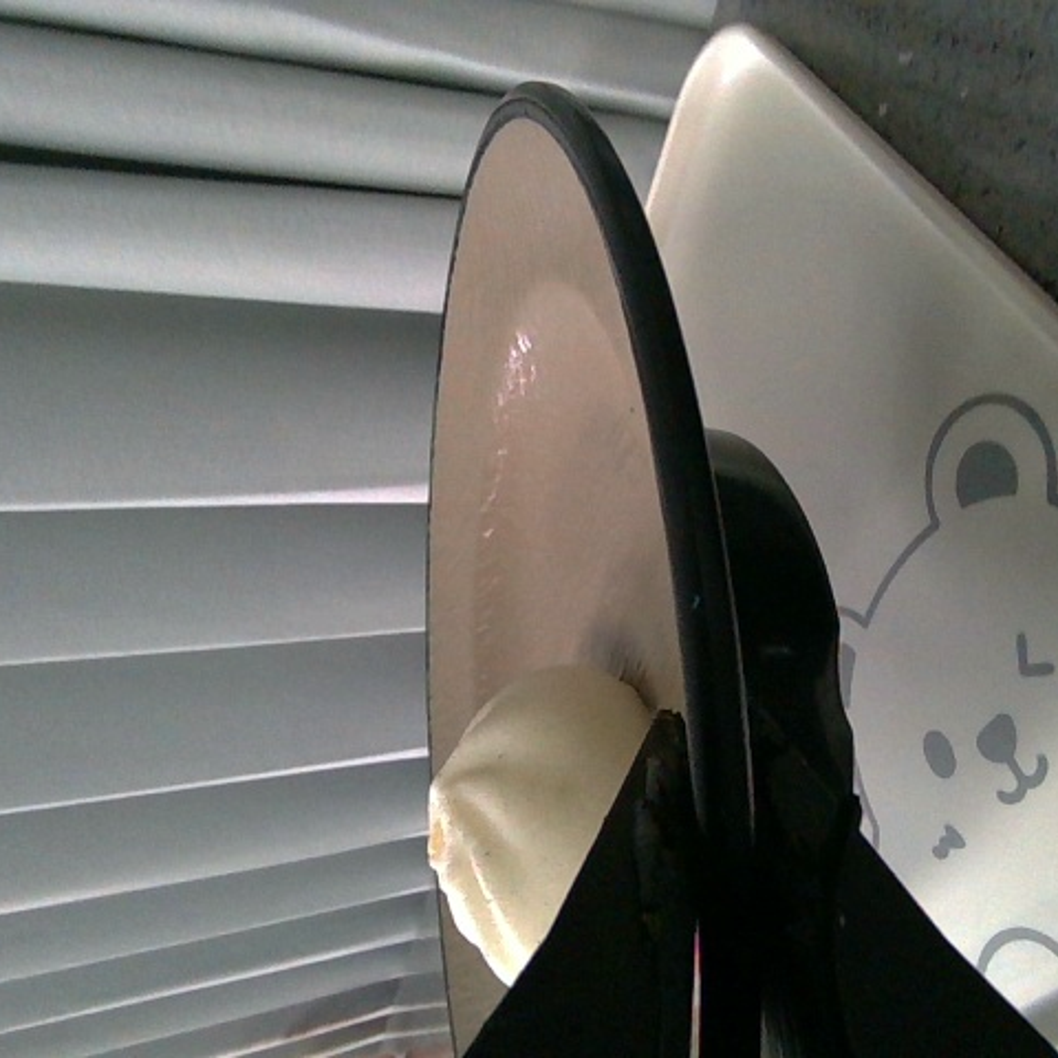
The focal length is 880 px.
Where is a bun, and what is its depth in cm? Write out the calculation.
Location: (523, 818)
Opposite edges: (456, 927), (585, 669)
Apparent span = √((585 − 456)² + (927 − 669)²) = 288 px
Real span ≈ 5.0 cm
Depth = focal length × real span ÷ apparent span = 880 × 5.0 ÷ 288 = 15.3 cm
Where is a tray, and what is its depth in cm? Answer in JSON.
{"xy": [1056, 598], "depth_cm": 15.8}
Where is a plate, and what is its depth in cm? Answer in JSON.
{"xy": [552, 397], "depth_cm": 18.7}
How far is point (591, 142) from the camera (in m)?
0.10
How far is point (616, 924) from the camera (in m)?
0.07
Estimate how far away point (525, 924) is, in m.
0.14
